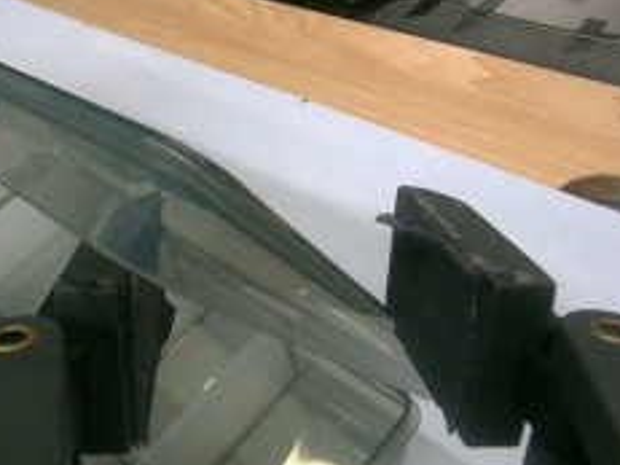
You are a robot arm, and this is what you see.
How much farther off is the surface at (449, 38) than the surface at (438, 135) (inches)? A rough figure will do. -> 49 inches
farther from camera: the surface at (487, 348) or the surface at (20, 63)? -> the surface at (20, 63)
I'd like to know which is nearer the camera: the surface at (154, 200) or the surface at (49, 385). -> the surface at (49, 385)
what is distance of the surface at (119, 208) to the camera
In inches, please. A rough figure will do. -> 3 inches
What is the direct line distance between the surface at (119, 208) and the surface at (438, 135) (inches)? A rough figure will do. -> 10 inches
